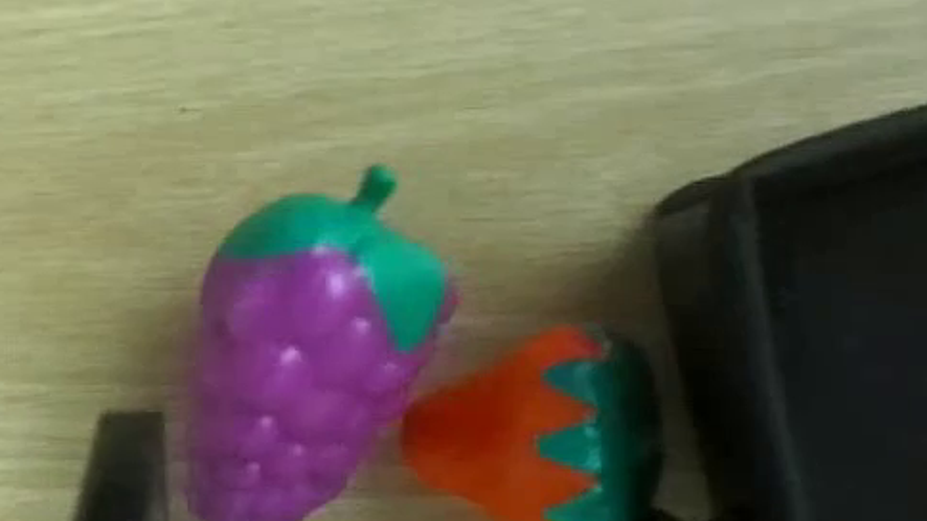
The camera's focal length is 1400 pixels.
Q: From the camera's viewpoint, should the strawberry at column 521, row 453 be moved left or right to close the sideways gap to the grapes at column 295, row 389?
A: Left.
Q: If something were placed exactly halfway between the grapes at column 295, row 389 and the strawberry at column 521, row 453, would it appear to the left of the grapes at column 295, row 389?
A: No.
